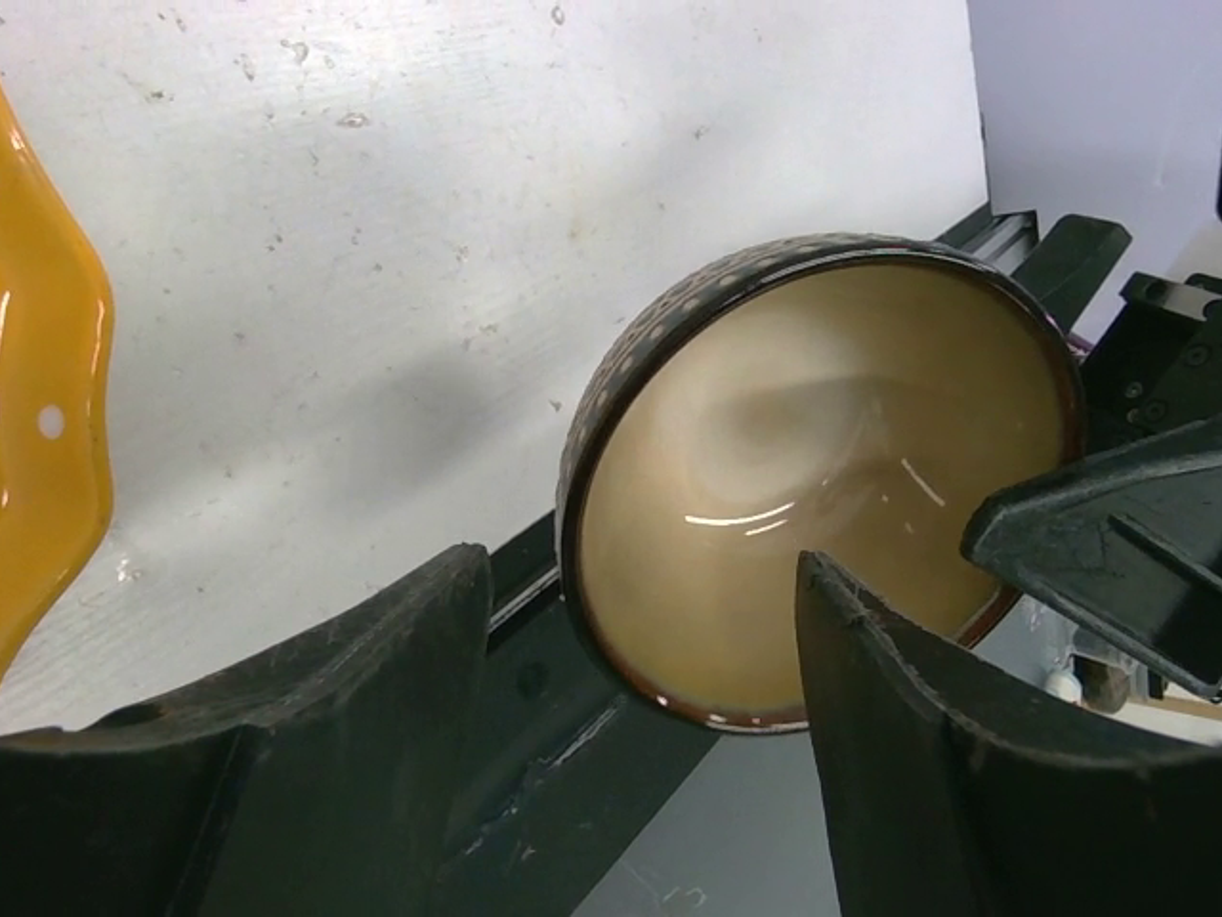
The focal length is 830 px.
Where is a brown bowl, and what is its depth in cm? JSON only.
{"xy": [833, 390], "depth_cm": 18.4}
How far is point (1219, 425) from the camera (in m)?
0.178
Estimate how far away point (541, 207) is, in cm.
31.9
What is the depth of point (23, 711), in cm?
20.8
